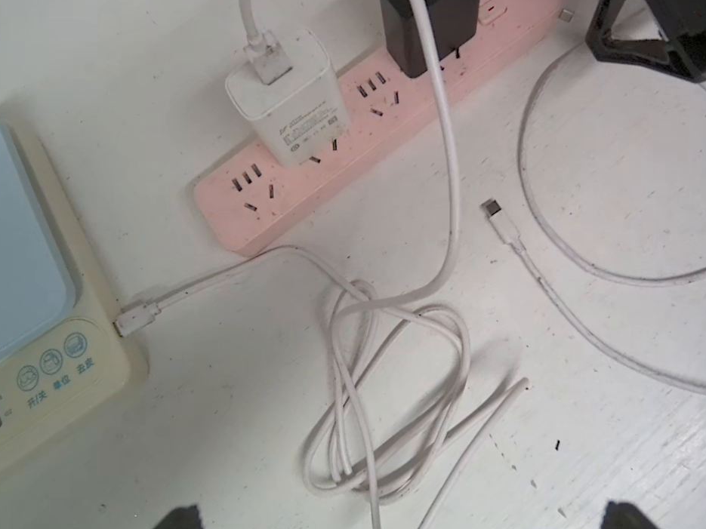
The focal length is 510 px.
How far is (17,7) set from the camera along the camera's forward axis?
1.180 ft

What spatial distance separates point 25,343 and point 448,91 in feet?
0.848

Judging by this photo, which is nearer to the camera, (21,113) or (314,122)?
(314,122)

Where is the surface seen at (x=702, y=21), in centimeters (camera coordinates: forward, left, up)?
(17.7, -13.3, 8.7)

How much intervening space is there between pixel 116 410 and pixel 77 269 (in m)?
0.076

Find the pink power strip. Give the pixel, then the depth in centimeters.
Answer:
(251, 200), 28.1 centimeters

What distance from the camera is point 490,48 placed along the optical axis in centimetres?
27.3

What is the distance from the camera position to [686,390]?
25.4 centimetres

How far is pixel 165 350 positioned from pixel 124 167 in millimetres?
110

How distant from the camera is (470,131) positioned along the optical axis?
29.6 centimetres

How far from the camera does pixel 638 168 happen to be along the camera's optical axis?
0.276m

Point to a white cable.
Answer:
[444, 136]

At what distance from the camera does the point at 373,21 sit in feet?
1.043

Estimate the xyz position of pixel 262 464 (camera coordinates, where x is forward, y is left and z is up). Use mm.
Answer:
(284, 47, -100)

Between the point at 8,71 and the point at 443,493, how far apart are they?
36.4cm

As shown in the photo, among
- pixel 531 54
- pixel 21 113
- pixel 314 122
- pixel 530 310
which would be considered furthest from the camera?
pixel 21 113

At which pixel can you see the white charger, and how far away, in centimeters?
[287, 100], 22.4 centimeters

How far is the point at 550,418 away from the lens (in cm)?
26.3

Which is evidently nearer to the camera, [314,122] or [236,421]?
[314,122]

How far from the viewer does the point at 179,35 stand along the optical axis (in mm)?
338
